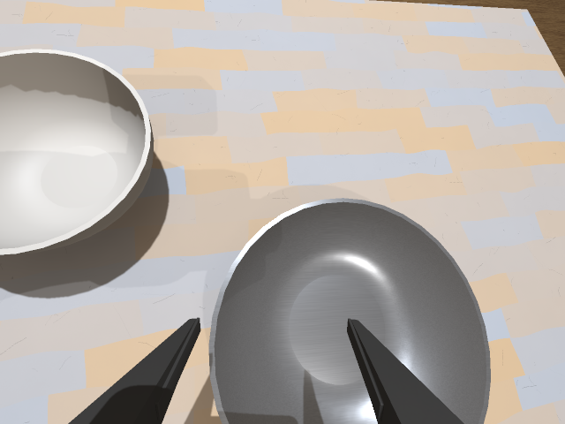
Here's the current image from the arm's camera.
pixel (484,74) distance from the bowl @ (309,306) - 33.6 cm
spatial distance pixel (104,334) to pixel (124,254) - 5.3 cm
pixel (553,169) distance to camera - 26.7 cm
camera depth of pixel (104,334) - 16.6 cm
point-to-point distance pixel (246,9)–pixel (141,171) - 23.4 cm
